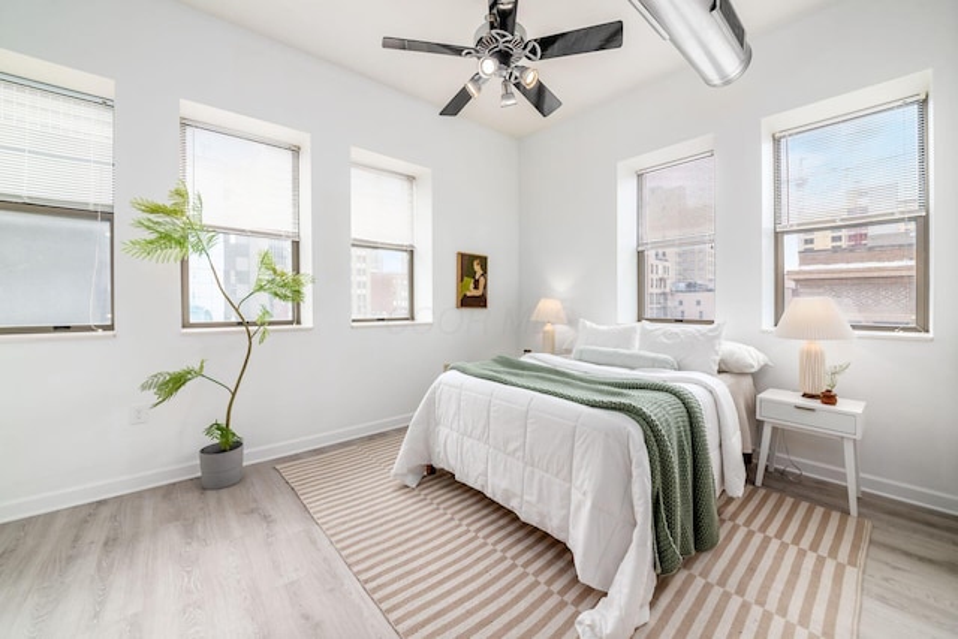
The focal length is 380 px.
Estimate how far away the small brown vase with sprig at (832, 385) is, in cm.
233.9
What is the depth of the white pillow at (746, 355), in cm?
262.9
